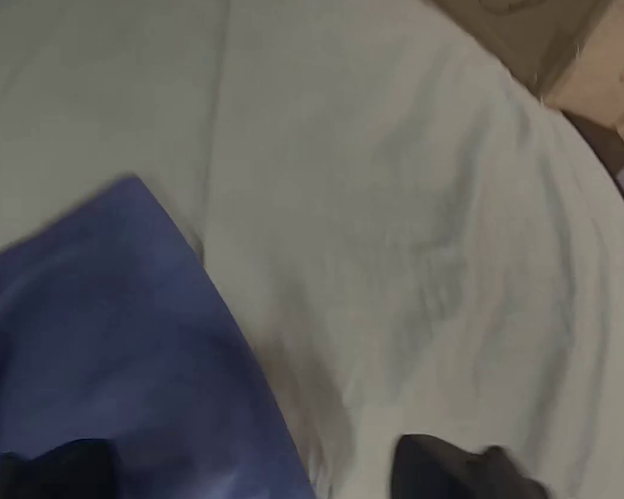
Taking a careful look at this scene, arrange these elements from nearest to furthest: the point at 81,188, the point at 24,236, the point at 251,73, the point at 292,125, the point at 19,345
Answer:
the point at 19,345 → the point at 24,236 → the point at 81,188 → the point at 292,125 → the point at 251,73

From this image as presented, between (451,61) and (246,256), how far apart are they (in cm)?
32.6

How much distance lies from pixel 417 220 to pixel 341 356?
90 millimetres

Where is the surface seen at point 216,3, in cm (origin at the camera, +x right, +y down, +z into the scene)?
(-8.1, -25.0, 27.5)

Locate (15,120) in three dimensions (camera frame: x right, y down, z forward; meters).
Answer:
(-0.192, -0.098, 0.159)

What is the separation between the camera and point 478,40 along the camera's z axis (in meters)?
0.404

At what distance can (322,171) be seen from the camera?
0.184m

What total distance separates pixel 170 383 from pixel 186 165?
11.0 cm

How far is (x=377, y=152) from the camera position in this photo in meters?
0.204

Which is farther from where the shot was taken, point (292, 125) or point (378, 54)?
point (378, 54)

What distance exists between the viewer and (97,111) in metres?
0.173

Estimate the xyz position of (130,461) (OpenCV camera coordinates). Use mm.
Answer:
(-64, 77, 94)

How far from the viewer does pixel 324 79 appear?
0.760ft

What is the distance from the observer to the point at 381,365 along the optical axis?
0.457ft

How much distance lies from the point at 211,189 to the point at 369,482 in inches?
5.96

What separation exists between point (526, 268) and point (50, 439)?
270 millimetres

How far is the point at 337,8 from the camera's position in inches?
12.56

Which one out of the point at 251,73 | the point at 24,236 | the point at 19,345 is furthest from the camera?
the point at 251,73

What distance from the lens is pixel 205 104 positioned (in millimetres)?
192

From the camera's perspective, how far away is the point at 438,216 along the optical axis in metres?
0.191

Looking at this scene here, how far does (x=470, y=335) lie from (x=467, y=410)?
0.038 metres

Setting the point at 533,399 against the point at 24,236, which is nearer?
the point at 24,236

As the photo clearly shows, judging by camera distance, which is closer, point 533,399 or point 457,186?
point 533,399
